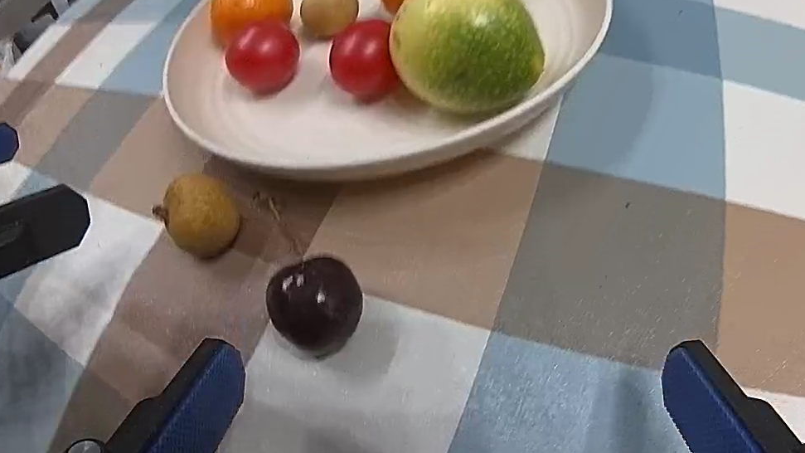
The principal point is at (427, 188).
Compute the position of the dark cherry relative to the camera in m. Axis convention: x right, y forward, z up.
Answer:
(-0.041, 0.145, -0.029)
